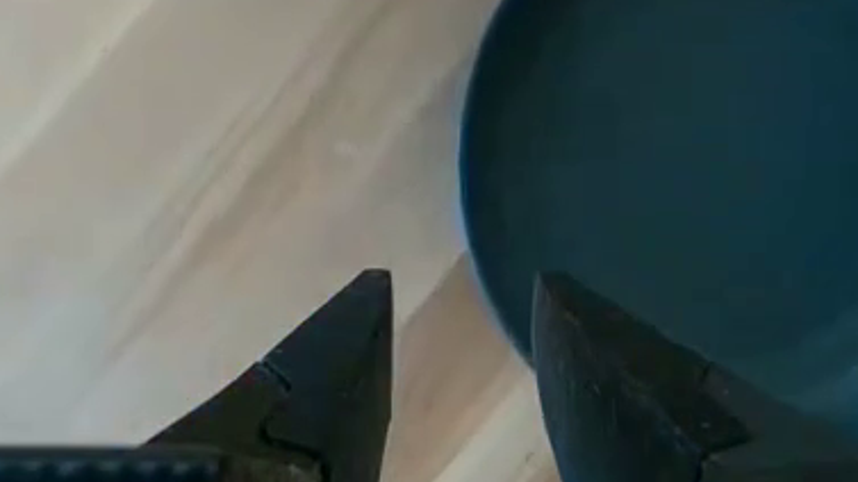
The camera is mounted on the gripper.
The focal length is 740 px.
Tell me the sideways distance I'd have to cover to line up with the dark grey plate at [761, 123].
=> right 0.113 m
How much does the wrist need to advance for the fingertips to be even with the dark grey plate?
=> ~0.149 m
